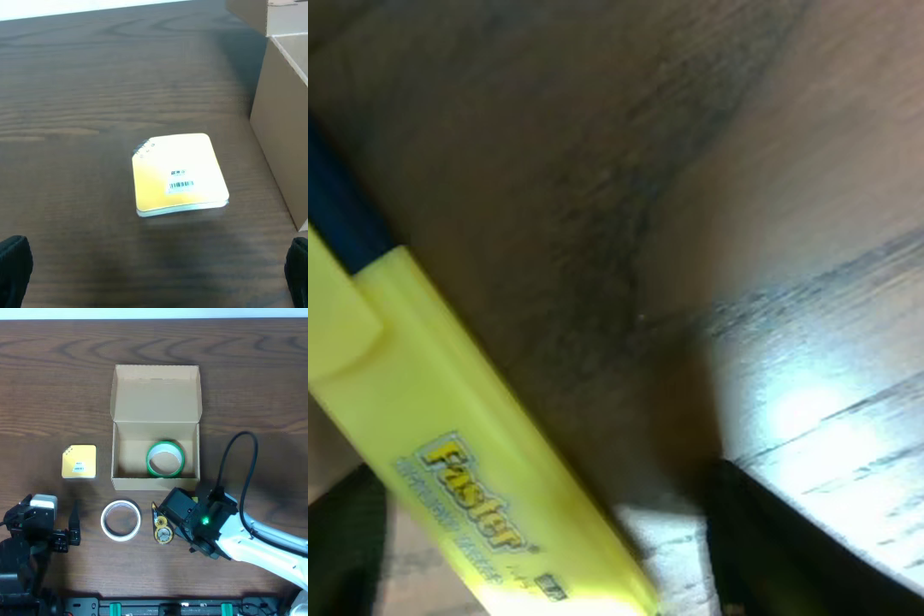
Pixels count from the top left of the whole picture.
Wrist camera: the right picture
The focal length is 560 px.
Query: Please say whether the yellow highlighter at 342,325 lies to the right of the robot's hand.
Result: No.
